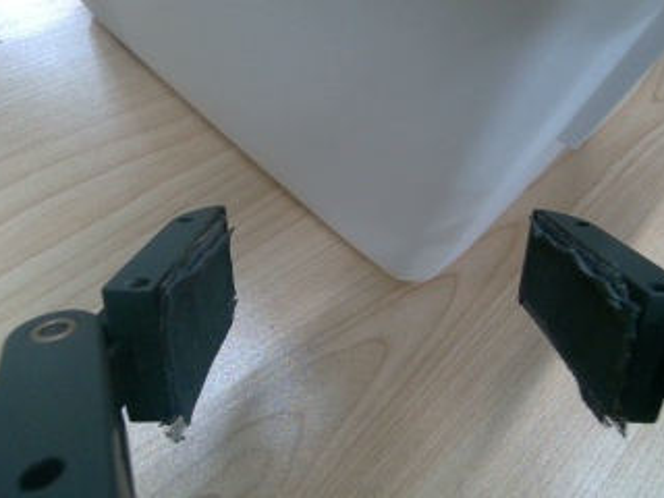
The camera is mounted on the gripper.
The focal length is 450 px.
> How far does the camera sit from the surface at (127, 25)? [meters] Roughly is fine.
Maybe 0.19 meters.
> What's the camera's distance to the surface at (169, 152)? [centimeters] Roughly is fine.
The surface at (169, 152) sits about 18 centimeters away.
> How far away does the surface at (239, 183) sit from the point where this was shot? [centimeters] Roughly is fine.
Approximately 18 centimeters.
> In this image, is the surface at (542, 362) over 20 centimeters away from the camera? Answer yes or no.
No.
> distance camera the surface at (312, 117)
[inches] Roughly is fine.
Somewhere near 5 inches.
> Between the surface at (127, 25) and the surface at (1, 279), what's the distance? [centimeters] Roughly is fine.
Around 11 centimeters.
